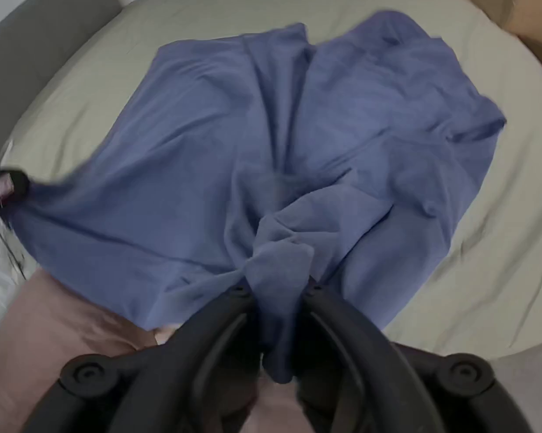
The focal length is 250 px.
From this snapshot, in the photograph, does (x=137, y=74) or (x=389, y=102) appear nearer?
(x=389, y=102)

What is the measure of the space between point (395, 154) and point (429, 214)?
0.065 metres

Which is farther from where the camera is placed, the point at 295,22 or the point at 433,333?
the point at 295,22

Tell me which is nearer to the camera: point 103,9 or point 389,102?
point 389,102

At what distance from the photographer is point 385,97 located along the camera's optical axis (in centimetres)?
21.5

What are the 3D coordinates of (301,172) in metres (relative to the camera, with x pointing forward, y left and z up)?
(0.220, -0.027, 0.040)

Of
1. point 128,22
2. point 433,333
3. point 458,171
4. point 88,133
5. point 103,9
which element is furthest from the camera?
point 103,9

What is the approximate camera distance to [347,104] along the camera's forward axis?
220 millimetres

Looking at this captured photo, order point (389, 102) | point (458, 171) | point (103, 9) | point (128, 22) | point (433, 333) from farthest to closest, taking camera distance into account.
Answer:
point (103, 9), point (128, 22), point (389, 102), point (458, 171), point (433, 333)

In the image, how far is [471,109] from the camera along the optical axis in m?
0.209

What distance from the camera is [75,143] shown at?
337mm

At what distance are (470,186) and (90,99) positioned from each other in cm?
63.4

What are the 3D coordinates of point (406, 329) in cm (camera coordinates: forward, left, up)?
(17.5, -10.9, -9.7)

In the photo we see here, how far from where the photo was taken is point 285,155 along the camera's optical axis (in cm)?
22.9

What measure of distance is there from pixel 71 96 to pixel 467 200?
30.00 inches

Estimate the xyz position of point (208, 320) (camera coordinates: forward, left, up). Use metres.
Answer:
(0.078, 0.020, -0.035)

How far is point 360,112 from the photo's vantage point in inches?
8.55

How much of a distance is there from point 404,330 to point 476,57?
424 mm

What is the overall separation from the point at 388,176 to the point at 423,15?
42.1 cm

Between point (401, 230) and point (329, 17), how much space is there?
1.320ft

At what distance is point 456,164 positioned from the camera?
19.1 cm

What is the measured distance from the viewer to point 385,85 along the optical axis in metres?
0.217

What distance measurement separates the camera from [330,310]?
0.081 meters
